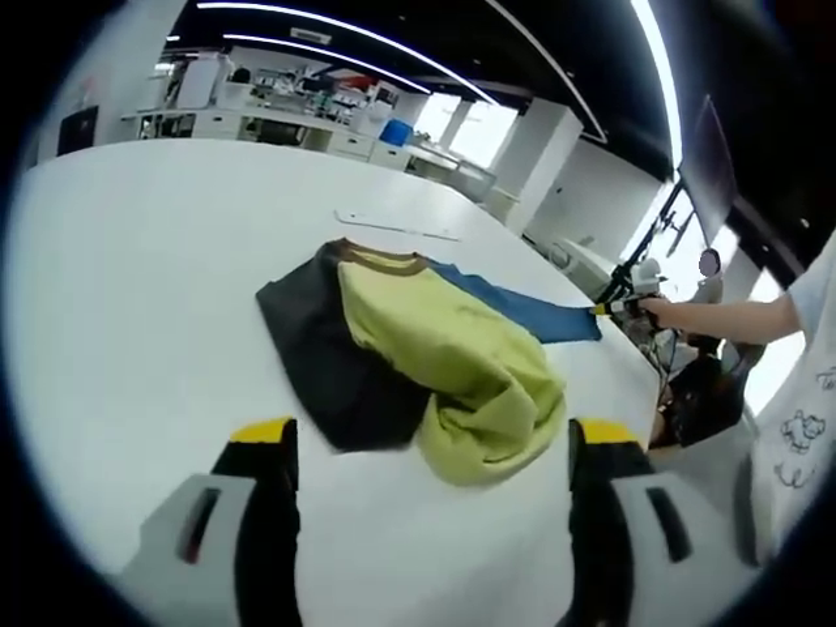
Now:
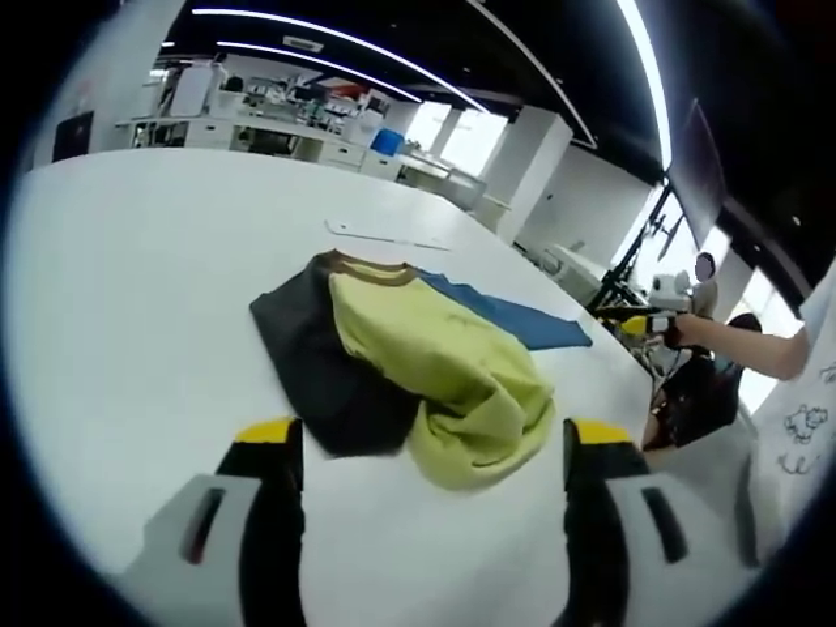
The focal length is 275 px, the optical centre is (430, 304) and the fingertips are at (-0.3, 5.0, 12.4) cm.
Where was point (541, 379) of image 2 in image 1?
[553, 373]
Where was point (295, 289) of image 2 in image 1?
[304, 277]
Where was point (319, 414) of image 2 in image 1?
[327, 408]
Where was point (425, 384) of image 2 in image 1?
[435, 377]
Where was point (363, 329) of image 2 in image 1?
[373, 320]
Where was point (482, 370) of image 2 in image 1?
[495, 362]
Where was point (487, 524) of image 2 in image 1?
[495, 522]
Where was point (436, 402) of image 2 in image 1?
[447, 396]
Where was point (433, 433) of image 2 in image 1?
[443, 427]
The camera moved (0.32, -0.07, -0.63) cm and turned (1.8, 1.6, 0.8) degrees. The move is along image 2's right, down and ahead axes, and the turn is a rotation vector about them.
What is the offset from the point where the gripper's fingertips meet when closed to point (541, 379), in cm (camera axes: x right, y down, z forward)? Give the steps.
Match in image 1: (553, 373)
Lens distortion: small
Corrected for the turn = (553, 373) rotated by (-1.8, -1.6, -0.8) degrees = (546, 380)
Shift in x = 546 - 541 = 5 px, too small to triangulate
Depth by eye ≈ 25.2 cm
Right of the camera ≈ 11.1 cm
Down from the camera ≈ 7.5 cm
Offset = (right, down, depth) - fingertips = (11.1, 7.5, 25.2) - (-0.3, 5.0, 12.4) = (11.4, 2.5, 12.8) cm
Would the fingertips close on that exact spot? no
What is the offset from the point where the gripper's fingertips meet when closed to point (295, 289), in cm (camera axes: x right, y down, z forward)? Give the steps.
Match in image 1: (304, 277)
Lens distortion: small
Corrected for the turn = (304, 277) rotated by (-1.8, -1.6, -0.8) degrees = (295, 287)
Shift in y = 287 - 289 = -2 px, too small to triangulate
Depth by eye ≈ 27.9 cm
Right of the camera ≈ -14.9 cm
Down from the camera ≈ -1.7 cm
Offset = (right, down, depth) - fingertips = (-14.9, -1.7, 27.9) - (-0.3, 5.0, 12.4) = (-14.6, -6.7, 15.5) cm
Would the fingertips close on that exact spot? no
